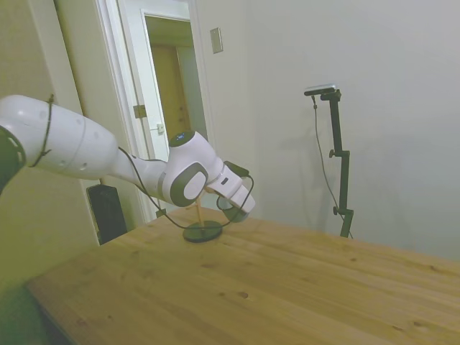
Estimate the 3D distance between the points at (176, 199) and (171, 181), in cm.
4.3
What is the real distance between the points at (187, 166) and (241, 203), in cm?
17.8
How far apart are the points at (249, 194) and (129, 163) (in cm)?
30.9
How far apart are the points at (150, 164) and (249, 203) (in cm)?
27.2
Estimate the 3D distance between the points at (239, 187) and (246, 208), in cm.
6.0
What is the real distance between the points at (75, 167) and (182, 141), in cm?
24.2
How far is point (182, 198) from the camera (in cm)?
64.8
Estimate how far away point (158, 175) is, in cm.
68.3
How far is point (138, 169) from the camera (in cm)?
69.0
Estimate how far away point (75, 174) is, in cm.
49.4
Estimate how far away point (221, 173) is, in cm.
73.1
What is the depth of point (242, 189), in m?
0.731
